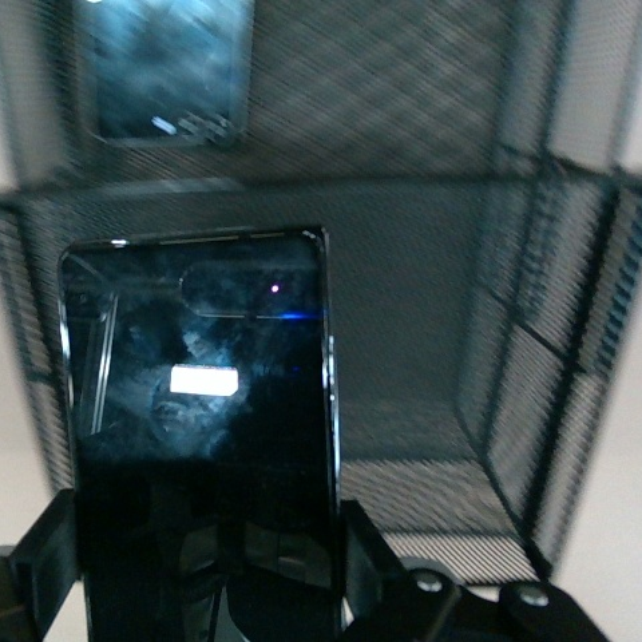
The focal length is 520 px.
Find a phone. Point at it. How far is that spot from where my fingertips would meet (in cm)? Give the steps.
Where the fingertips would meet: pixel (215, 511), depth ≈ 16.4 cm
Phone: pixel (197, 337), depth ≈ 13.3 cm
Ahead = object depth − fingertip depth = 13.3 − 16.4 = -3.1 cm
Right of the fingertips ≈ -0.3 cm
Down from the fingertips ≈ -5.6 cm
Distance = √(ahead² + right² + down²) = √((-3.1)² + (-0.3)² + (-5.6)²) = 6.4 cm
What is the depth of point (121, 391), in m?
0.137
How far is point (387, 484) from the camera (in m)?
0.321
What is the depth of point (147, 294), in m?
0.134
